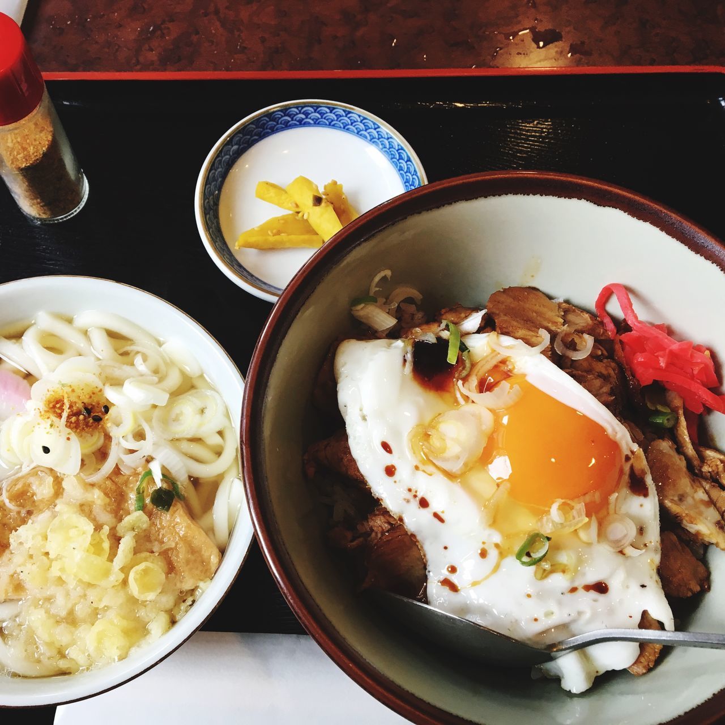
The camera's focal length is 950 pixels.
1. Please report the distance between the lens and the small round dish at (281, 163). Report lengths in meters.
0.409 m.
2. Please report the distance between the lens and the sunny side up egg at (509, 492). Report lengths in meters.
0.288 m.
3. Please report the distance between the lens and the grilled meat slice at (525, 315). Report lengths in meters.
0.310 m.
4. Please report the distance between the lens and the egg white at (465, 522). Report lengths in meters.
0.285 m.
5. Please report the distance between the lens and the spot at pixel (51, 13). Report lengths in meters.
0.444 m.
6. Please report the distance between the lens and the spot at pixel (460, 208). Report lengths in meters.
0.300 m.
